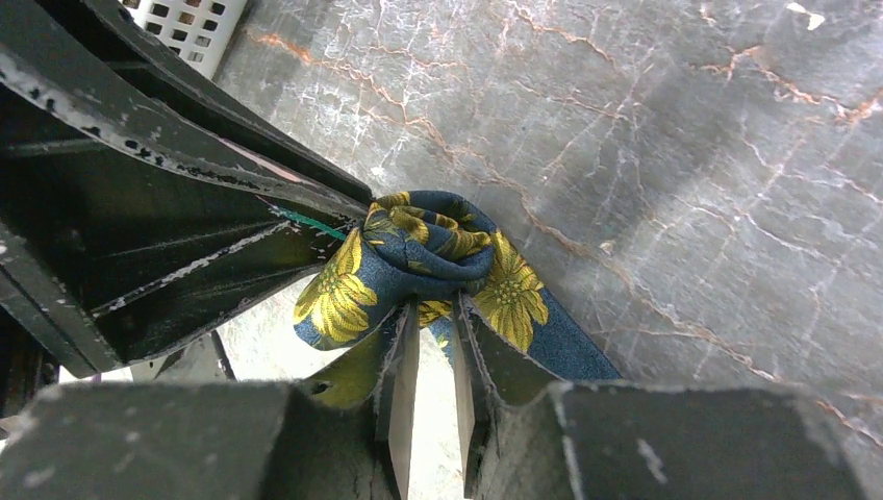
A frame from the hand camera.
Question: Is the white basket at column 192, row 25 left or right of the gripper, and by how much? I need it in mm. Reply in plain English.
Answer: 132 millimeters to the left.

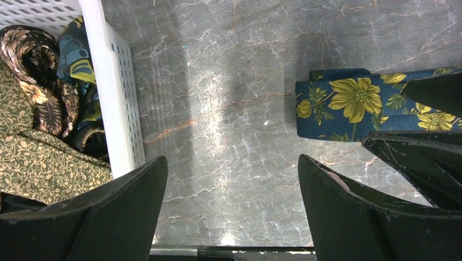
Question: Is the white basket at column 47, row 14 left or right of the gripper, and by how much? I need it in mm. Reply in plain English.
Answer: 157 millimeters to the left.

